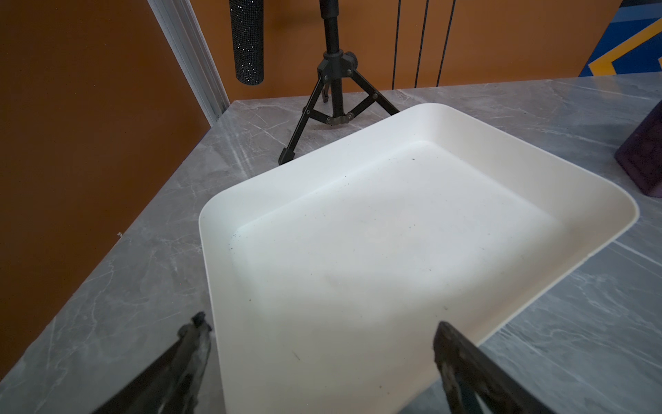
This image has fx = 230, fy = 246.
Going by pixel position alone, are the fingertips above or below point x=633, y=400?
The fingertips appear above point x=633, y=400 in the 2D image.

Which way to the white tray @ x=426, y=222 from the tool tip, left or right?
Right for the white tray @ x=426, y=222.

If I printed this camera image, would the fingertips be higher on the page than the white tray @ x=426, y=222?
No.

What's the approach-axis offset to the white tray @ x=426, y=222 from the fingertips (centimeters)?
11.6 cm forward.

